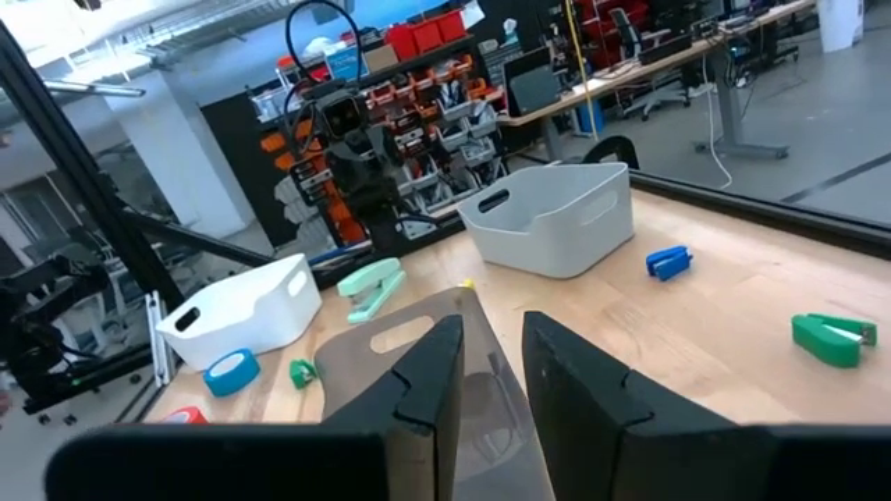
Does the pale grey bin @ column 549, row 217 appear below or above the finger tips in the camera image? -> above
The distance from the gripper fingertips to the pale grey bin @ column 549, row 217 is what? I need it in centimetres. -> 36.2 centimeters
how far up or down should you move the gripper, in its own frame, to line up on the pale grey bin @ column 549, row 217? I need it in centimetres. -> 7.1 centimeters down
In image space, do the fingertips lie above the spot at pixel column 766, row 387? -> yes
